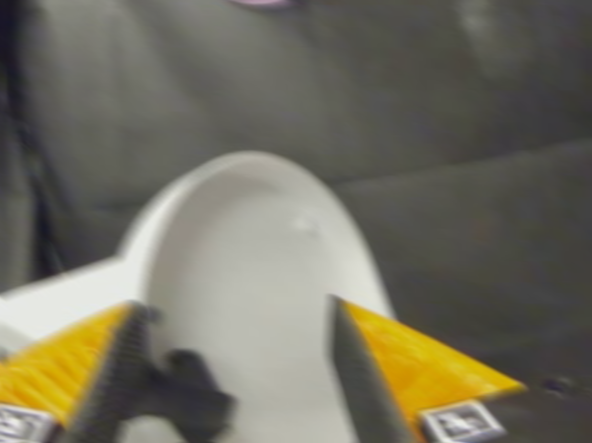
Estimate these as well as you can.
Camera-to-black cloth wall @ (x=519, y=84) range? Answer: Somewhere near 573 millimeters.
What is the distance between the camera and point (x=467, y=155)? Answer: Around 620 millimeters.
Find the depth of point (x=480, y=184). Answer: It's about 628 millimeters away.
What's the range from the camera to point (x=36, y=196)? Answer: I'd say 646 millimeters.
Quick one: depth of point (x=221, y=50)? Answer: Approximately 608 millimeters.
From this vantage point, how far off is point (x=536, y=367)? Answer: 689 millimeters, roughly.
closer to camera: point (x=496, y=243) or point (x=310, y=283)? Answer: Looks like point (x=310, y=283).
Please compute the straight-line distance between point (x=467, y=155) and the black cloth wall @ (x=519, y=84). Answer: Roughly 150 millimeters in a straight line.
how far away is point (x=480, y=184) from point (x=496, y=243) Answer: 112 millimeters
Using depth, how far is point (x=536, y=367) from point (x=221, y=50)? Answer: Roughly 848 millimeters.
